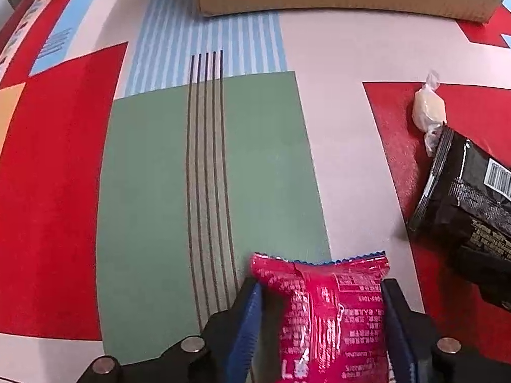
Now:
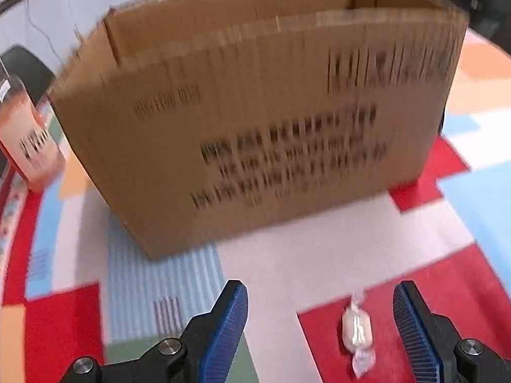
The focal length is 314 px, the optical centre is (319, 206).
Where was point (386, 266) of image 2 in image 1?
[457, 73]
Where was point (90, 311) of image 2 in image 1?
[106, 73]
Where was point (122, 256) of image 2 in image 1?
[162, 20]
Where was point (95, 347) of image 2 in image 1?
[103, 106]
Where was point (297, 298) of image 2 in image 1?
[366, 69]
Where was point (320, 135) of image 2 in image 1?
out of view
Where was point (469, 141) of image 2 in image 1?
out of view
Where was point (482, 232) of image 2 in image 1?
out of view
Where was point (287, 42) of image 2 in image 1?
out of view
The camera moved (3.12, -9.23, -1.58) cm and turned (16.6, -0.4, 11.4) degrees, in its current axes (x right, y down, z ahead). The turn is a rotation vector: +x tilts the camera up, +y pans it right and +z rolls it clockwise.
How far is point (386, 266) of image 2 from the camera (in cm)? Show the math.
Match in image 1: (457, 73)
Lens distortion: too large to triangulate
Depth by eye ~ 21.7 cm
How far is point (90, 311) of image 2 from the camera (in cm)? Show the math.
Match in image 1: (106, 73)
Lens distortion: too large to triangulate
Depth by eye ~ 18.4 cm
